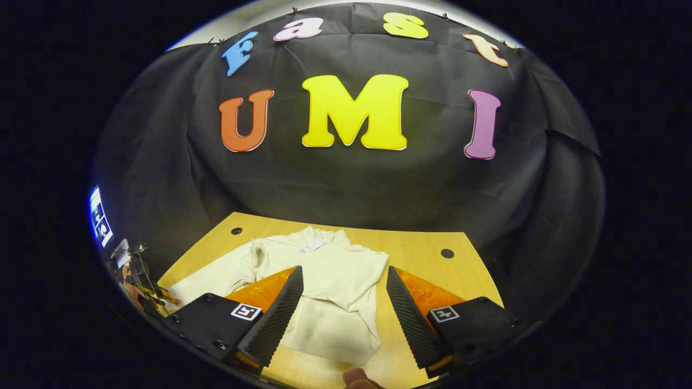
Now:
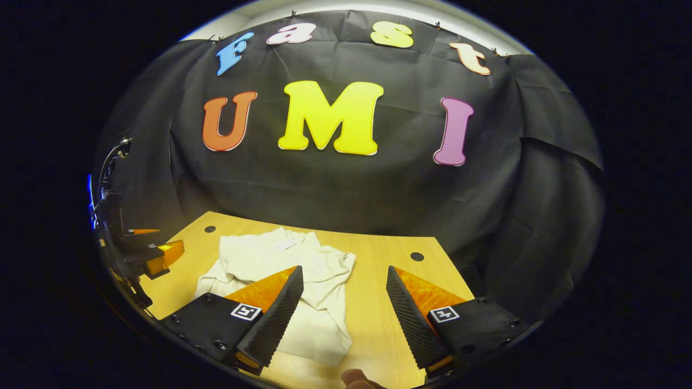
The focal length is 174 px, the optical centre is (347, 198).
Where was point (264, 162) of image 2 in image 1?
[288, 161]
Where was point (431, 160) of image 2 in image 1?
[462, 154]
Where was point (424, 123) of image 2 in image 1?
[453, 116]
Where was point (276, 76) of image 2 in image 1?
[291, 73]
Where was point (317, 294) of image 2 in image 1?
[349, 295]
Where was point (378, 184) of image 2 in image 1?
[408, 180]
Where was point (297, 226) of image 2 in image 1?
[326, 224]
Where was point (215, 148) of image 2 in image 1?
[236, 149]
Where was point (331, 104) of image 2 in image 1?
[354, 98]
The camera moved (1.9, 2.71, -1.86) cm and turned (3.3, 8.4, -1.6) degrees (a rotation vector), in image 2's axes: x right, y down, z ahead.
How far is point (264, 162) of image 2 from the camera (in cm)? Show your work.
In image 1: (288, 161)
Lens distortion: too large to triangulate
Depth: about 64.1 cm
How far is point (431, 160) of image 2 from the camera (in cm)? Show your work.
In image 1: (462, 154)
Lens distortion: too large to triangulate
Depth: about 62.1 cm
